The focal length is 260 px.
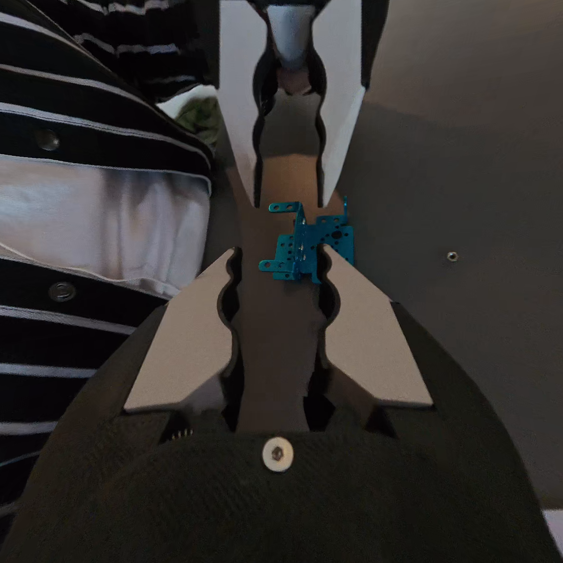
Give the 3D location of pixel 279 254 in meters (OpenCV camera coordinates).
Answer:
(-0.001, -0.023, 0.215)

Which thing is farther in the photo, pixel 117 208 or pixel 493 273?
pixel 117 208

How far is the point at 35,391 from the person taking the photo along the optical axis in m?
0.165

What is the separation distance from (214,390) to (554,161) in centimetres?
20.7

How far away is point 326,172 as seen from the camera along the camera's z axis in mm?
146

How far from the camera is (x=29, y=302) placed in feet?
0.554

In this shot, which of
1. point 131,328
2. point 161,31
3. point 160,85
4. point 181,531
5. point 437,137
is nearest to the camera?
point 181,531

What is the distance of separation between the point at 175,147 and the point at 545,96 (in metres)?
0.275

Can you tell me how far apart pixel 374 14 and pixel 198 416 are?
188mm

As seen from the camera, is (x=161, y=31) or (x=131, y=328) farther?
(x=161, y=31)

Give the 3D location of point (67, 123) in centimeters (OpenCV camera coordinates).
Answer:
(-15.4, -11.4, 18.6)

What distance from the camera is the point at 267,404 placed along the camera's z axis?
191 millimetres

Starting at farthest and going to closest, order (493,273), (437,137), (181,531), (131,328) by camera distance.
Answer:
(131,328) → (437,137) → (493,273) → (181,531)

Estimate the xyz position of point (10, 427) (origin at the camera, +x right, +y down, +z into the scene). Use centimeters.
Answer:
(-15.6, 8.3, 15.6)

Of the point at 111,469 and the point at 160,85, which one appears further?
the point at 160,85

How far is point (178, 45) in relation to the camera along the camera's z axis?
25.9 cm

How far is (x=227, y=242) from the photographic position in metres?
0.270

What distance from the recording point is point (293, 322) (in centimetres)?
20.0

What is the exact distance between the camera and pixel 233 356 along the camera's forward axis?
7.5 cm

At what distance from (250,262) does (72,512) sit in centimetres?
20.4

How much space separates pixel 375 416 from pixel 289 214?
19.6 centimetres

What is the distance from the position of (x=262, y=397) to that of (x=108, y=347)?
0.118 metres

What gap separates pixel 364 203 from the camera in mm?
199
